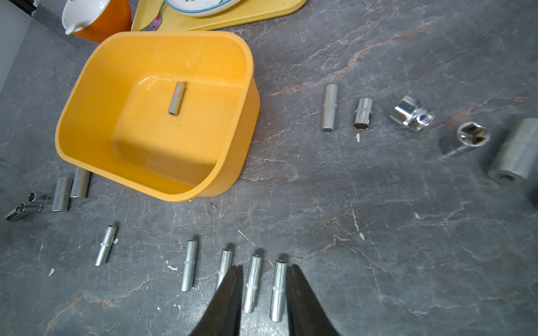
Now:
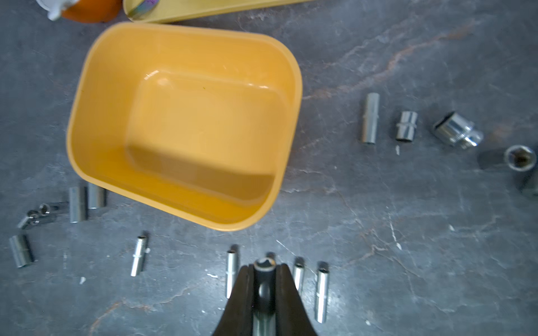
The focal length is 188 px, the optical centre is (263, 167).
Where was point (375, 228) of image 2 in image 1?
[336, 217]
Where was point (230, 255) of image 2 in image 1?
[189, 244]
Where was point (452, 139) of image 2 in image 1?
[406, 122]
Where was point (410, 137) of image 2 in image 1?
[366, 121]
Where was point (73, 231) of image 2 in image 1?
[54, 221]
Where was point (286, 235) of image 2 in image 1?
[248, 225]
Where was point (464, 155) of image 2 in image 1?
[424, 140]
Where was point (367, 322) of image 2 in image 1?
hidden
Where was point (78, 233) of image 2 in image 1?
[58, 224]
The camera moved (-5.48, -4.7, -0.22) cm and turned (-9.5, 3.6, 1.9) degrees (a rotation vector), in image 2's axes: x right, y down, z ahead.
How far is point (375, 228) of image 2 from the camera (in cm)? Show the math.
Same point in image 1: (336, 217)
Lens distortion: small
With the camera's turn undone = (336, 217) rotated by (9.5, -3.6, -1.9) degrees = (322, 182)
Parallax in x = 322 - 375 = -53 px
Pixels from centre = 322 - 263 = 59 px
Depth = (focal length * move right - pixels from centre * move ahead) / parallax = (188 * (-5.48) - 59 * (-0.22)) / (-53) = (-1030.24 - (-12.98)) / (-53) = -1017.26 / (-53) = 19.2 cm
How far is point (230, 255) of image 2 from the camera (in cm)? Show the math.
Same point in image 1: (189, 244)
Lens distortion: small, but non-square pixels can throw off triangulation
Depth by eye: about 21.5 cm
